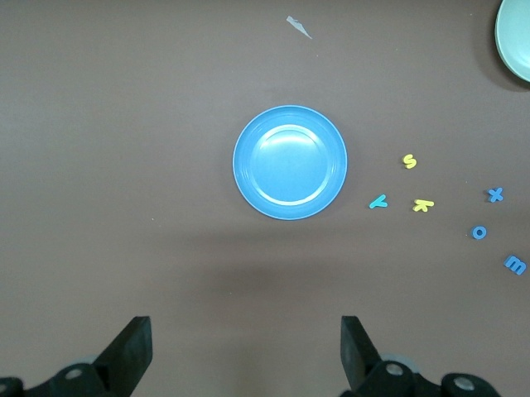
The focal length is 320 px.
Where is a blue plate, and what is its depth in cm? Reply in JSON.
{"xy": [290, 152], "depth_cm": 57.1}
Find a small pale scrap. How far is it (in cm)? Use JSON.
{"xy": [291, 20], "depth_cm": 54.9}
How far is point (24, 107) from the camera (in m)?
0.570
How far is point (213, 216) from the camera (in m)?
0.594
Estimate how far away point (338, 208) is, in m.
0.591
